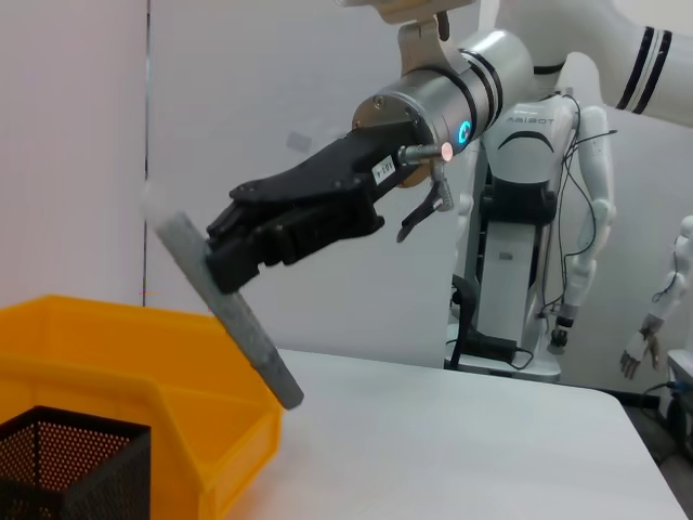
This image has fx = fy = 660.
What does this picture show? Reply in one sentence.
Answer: It shows a robot arm gripping a grey, bar-like object near a yellow-orange bin on a white table, with other white robots behind it.
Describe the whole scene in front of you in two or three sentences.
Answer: A robot arm with a black gripper is holding a long grey object above a white table. On the left of the table are a yellow-orange plastic bin and a black mesh container. White robots stand in the background against pale walls.
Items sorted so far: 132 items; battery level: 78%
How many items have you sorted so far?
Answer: I have sorted 132 items so far.
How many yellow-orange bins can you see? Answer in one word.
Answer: One
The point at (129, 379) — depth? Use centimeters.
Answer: 38.6 centimeters.
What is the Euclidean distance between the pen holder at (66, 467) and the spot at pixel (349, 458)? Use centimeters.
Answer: 26.0 centimeters.
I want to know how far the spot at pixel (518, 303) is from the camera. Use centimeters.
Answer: 253.2 centimeters.
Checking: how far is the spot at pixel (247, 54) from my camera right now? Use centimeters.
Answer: 80.6 centimeters.
